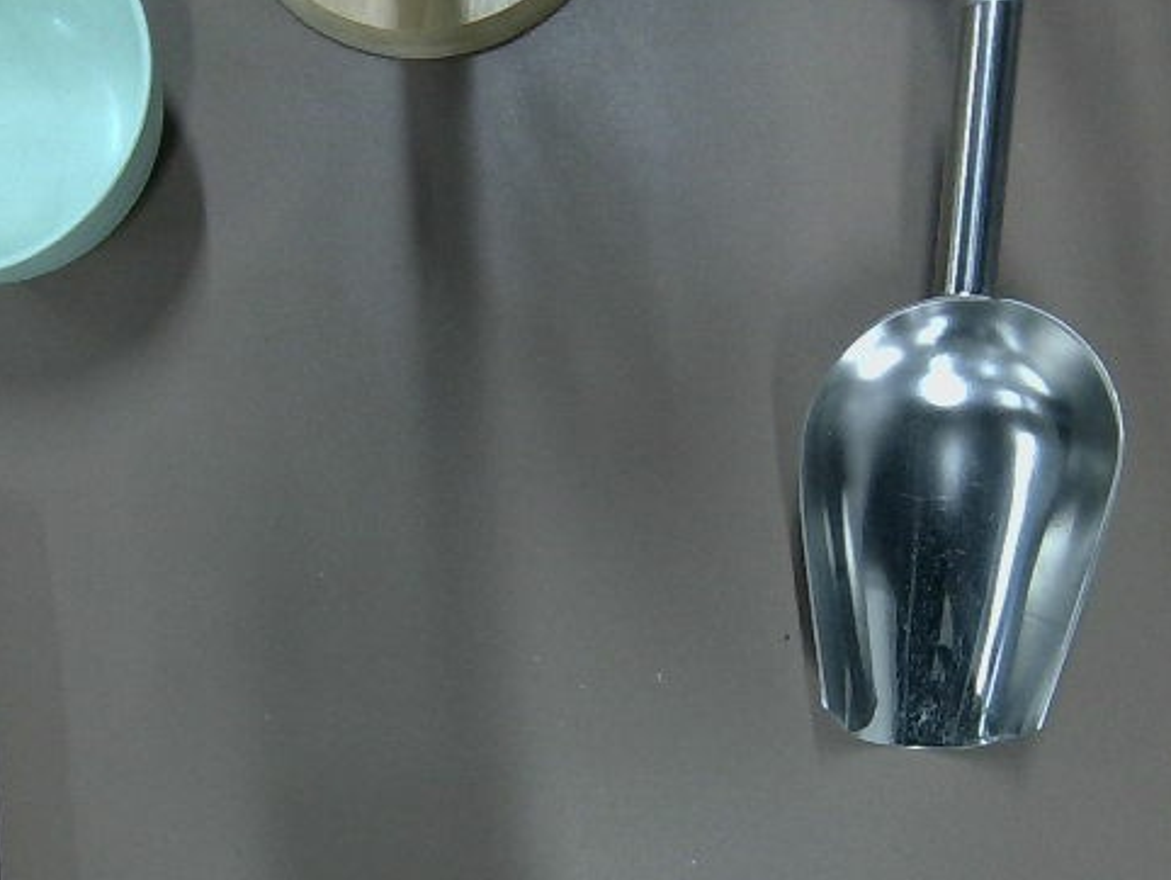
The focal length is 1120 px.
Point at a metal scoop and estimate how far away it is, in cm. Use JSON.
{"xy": [965, 433], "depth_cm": 35.1}
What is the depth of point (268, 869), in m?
0.40
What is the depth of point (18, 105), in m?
0.42
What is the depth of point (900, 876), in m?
0.38
